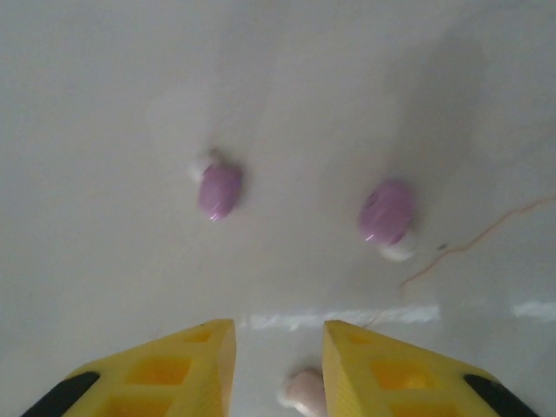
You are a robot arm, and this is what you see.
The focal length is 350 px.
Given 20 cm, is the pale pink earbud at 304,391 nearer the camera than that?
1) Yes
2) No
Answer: 1) Yes
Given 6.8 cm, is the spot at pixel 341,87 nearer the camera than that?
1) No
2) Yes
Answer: 1) No
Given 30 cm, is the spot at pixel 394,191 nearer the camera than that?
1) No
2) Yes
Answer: 2) Yes
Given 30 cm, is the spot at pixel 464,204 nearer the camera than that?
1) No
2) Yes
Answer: 2) Yes
